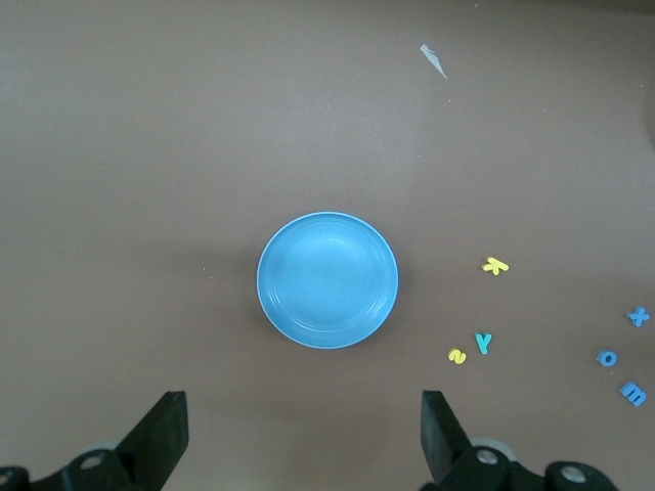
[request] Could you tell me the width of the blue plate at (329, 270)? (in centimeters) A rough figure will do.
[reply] About 20 cm
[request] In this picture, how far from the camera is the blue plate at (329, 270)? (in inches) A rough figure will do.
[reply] About 23 in
